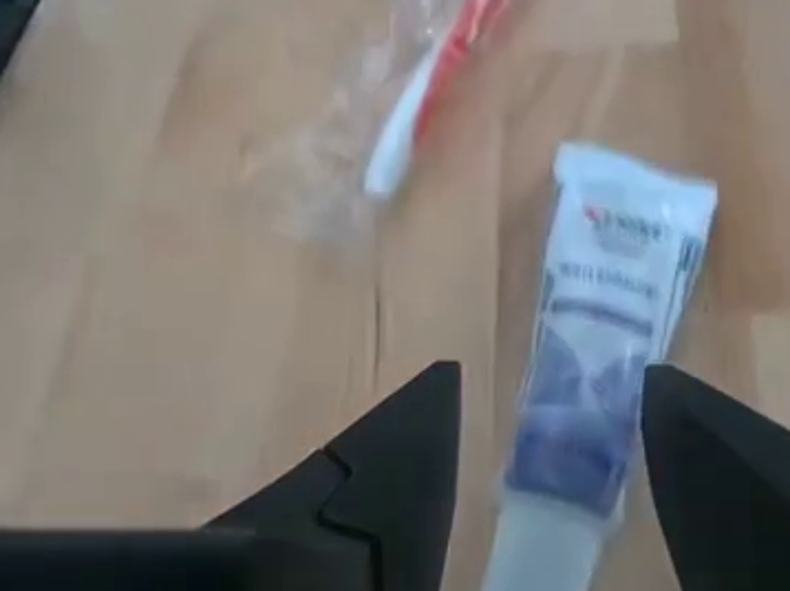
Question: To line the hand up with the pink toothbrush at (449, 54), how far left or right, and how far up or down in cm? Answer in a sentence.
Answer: Move the gripper 2.3 centimeters left and 4.2 centimeters up.

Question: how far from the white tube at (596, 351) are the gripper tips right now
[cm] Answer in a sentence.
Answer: That's about 1.6 centimeters.

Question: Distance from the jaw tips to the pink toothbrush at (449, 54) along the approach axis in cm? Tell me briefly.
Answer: About 9.6 centimeters.

